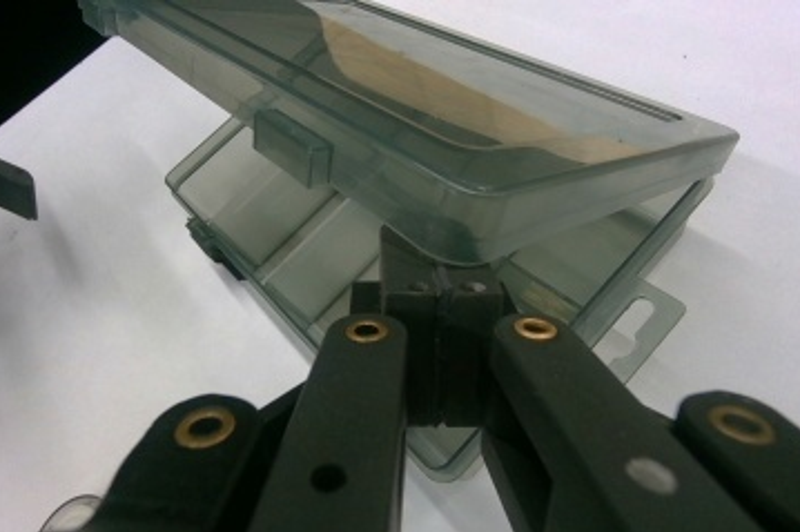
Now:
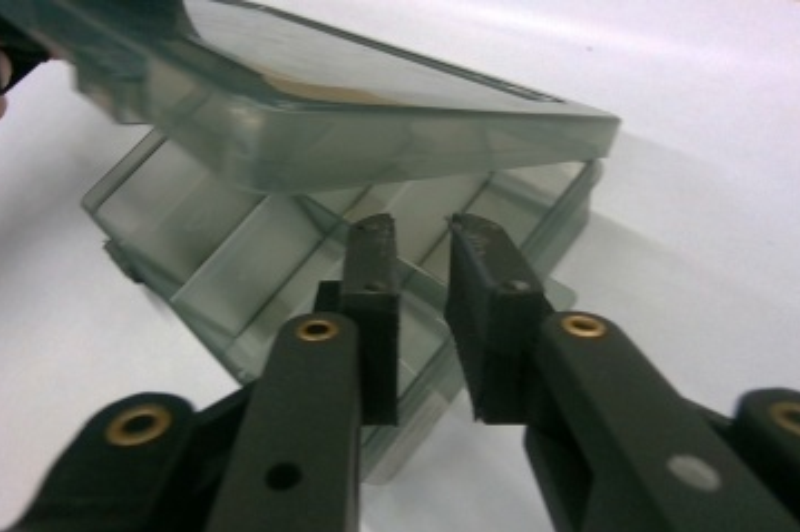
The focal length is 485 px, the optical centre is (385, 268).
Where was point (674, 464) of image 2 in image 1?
on the gripper
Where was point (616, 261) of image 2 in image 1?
[709, 278]
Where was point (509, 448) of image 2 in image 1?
hidden
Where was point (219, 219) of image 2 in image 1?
[297, 205]
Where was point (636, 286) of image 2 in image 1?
[730, 304]
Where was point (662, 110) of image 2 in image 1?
[764, 126]
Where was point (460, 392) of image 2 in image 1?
hidden
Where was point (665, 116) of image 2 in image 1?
[767, 133]
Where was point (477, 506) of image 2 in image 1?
hidden
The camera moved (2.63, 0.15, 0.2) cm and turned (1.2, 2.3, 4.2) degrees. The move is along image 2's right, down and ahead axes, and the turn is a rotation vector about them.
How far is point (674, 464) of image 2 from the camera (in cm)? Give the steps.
Match in image 1: it moves with the camera, so can't triangulate
Estimated depth ~ 5.1 cm
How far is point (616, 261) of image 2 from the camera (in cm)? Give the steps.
Match in image 1: (709, 278)
Lens distortion: small
With the camera's turn undone = (709, 278) rotated by (-1.2, -2.3, -4.2) degrees = (682, 265)
Shift in x = 682 - 616 = 66 px
Pixels from centre = 682 - 385 = 297 px
Depth = (focal length * move right - pixels from centre * move ahead) / shift = (485 * 2.63 - 297 * 0.2) / 66 = (1275.55 - 59.4) / 66 = 1216.15 / 66 = 18.4 cm
